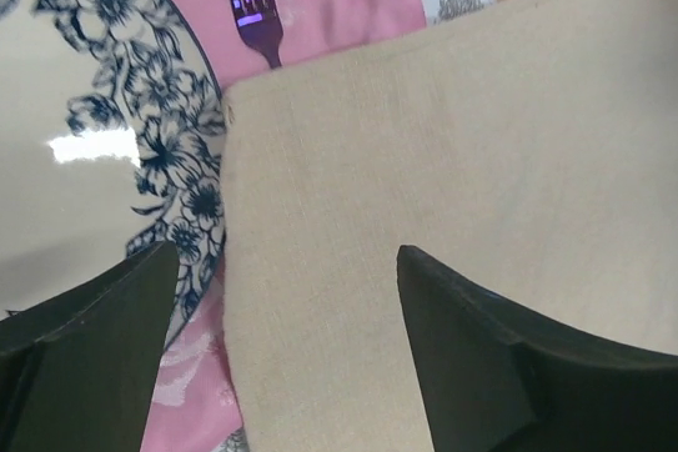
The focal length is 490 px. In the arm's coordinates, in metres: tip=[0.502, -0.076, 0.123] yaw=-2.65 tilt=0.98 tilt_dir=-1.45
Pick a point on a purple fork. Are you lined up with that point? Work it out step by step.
Purple fork: at (254, 4)
Going straight down, the gripper lands at: (207, 238)
Error right in the image ~ 0.027 m
Error up in the image ~ 0.114 m
Image right, in the arm's axes = (cos(yaw), sin(yaw)) = (cos(-2.65), sin(-2.65)) = (-0.882, -0.472)
Image up, in the arm's axes = (-sin(yaw), cos(yaw)) = (0.472, -0.882)
Move = error right * image right + error up * image up = 0.027 * (-0.882, -0.472) + 0.114 * (0.472, -0.882) = (0.030, -0.113) m
Target = tip + move = (0.502, -0.076) + (0.030, -0.113) = (0.532, -0.189) m
Length of the move = sqrt(0.030**2 + (-0.113)**2) = 0.117 m
Lined up (within 0.02 m)? 0.117 >= 0.02, so no
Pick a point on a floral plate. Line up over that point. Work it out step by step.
Floral plate: at (63, 125)
Going straight down, the gripper lands at: (207, 238)
Error right in the image ~ -0.059 m
Error up in the image ~ 0.047 m
Image right, in the arm's axes = (cos(yaw), sin(yaw)) = (cos(-2.65), sin(-2.65)) = (-0.882, -0.472)
Image up, in the arm's axes = (-sin(yaw), cos(yaw)) = (0.472, -0.882)
Move = error right * image right + error up * image up = -0.059 * (-0.882, -0.472) + 0.047 * (0.472, -0.882) = (0.074, -0.014) m
Target = tip + move = (0.502, -0.076) + (0.074, -0.014) = (0.576, -0.090) m
Length of the move = sqrt(0.074**2 + (-0.014)**2) = 0.075 m
Already lined up (within 0.02 m)? 0.075 >= 0.02, so no
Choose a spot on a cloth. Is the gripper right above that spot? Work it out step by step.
Cloth: at (515, 140)
Going straight down, the gripper lands at: (207, 238)
Error right in the image ~ 0.229 m
Error up in the image ~ 0.059 m
Image right, in the arm's axes = (cos(yaw), sin(yaw)) = (cos(-2.65), sin(-2.65)) = (-0.882, -0.472)
Image up, in the arm's axes = (-sin(yaw), cos(yaw)) = (0.472, -0.882)
Move = error right * image right + error up * image up = 0.229 * (-0.882, -0.472) + 0.059 * (0.472, -0.882) = (-0.174, -0.160) m
Target = tip + move = (0.502, -0.076) + (-0.174, -0.160) = (0.328, -0.236) m
Length of the move = sqrt((-0.174)**2 + (-0.160)**2) = 0.236 m
Lined up (within 0.02 m)? 0.236 >= 0.02, so no
